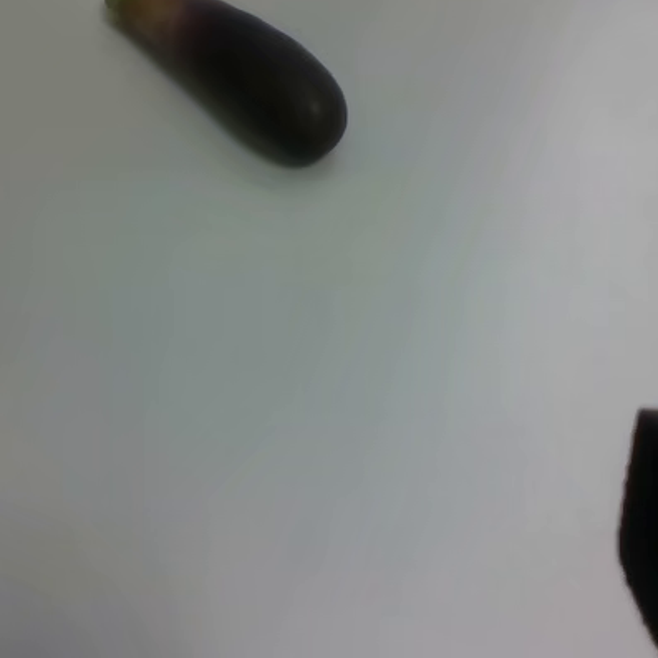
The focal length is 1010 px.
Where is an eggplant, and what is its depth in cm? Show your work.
Pixel: (229, 68)
Opposite edges: (193, 100), (262, 19)
Size in pixels = sqrt((262 - 193)^2 + (100 - 19)^2) = 106 px
Real size: about 5.1 cm
Depth = focal length * real size / size in pixels = 1010 * 5.1 / 106 = 48.6 cm
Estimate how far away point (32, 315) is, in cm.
41.8
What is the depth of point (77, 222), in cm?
44.3
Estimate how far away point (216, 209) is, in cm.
44.7
